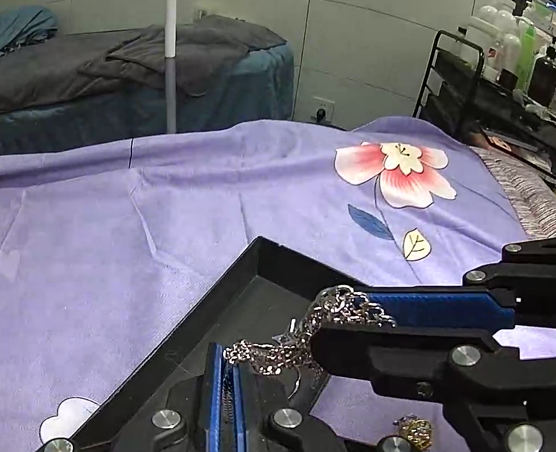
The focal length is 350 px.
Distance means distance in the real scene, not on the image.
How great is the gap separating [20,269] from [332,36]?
1284 mm

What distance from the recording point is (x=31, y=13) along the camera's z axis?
1144 mm

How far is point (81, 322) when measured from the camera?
0.229 meters

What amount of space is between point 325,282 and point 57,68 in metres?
0.931

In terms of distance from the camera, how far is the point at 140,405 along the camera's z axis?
18.5cm

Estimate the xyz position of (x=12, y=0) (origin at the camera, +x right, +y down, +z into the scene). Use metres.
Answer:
(-1.451, -1.400, 1.271)

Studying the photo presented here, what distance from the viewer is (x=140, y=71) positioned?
68.7 centimetres

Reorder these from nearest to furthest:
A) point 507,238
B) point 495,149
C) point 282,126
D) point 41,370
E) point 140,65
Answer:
point 41,370 < point 507,238 < point 282,126 < point 495,149 < point 140,65

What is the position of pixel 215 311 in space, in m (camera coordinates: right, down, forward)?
(-0.043, 0.060, 0.239)

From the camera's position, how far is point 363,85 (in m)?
1.269

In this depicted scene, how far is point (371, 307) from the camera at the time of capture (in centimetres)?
10.8

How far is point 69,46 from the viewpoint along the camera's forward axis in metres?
1.037

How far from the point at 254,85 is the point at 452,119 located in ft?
1.629

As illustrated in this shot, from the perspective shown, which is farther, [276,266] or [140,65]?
[140,65]

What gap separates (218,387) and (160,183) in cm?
30.1

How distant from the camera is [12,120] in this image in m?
0.828

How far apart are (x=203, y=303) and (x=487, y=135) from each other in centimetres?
74.6

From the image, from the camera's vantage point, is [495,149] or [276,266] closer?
[276,266]

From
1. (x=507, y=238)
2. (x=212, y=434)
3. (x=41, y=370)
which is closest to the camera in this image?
(x=212, y=434)

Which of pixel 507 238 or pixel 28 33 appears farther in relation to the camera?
pixel 28 33

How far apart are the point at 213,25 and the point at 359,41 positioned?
0.564m

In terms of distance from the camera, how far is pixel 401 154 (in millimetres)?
401

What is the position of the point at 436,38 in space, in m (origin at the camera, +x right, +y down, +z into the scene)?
(0.545, -0.628, 0.958)
